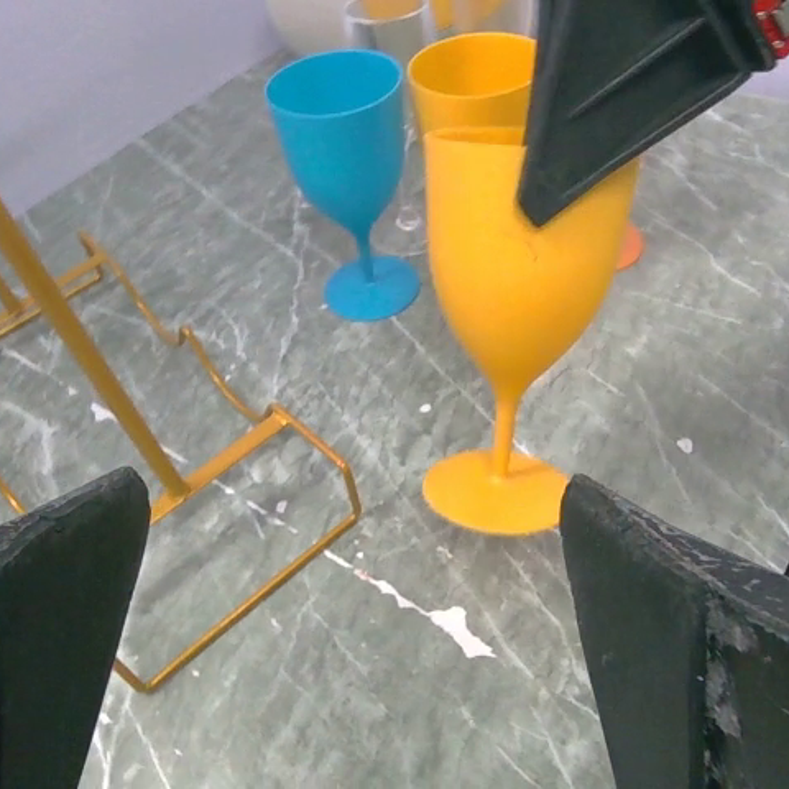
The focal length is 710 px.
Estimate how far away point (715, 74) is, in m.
0.225
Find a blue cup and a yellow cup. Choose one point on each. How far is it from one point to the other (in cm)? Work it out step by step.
Blue cup: at (337, 91), depth ≈ 46.3 cm
Yellow cup: at (472, 73), depth ≈ 45.5 cm
Difference across the image ≈ 8.8 cm
Depth difference = 46.3 - 45.5 = 0.8 cm
Total distance = sqrt(difference across the image^2 + depth difference^2) = sqrt(8.8^2 + 0.8^2) = 8.8 cm
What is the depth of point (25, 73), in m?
0.645
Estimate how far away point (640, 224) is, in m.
0.557
